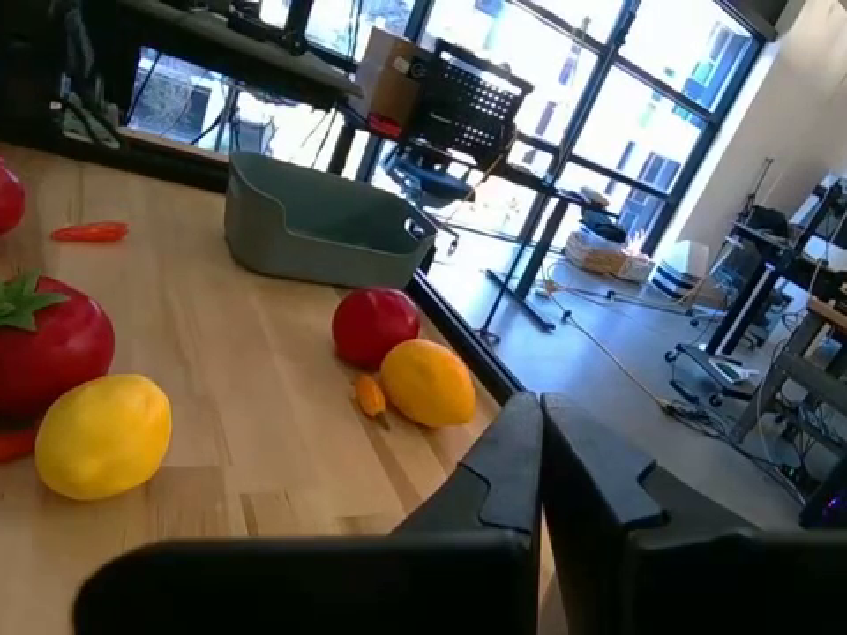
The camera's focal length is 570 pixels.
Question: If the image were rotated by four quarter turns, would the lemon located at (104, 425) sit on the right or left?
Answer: Left.

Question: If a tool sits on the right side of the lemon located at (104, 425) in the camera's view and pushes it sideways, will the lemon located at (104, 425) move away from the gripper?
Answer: Yes.

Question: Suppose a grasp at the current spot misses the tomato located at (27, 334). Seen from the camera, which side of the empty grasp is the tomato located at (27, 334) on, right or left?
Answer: Left.

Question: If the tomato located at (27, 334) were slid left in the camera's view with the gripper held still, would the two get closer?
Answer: No.

